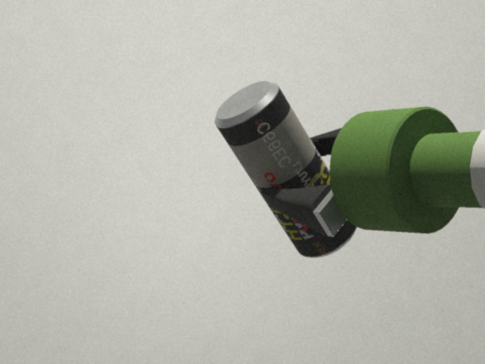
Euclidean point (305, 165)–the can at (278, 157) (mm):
23
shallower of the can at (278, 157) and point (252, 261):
can at (278, 157)
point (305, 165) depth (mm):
598
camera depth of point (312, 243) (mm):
623
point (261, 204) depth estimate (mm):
1719
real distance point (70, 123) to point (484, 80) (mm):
930
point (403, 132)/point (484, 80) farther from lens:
point (484, 80)
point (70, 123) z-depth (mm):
1803
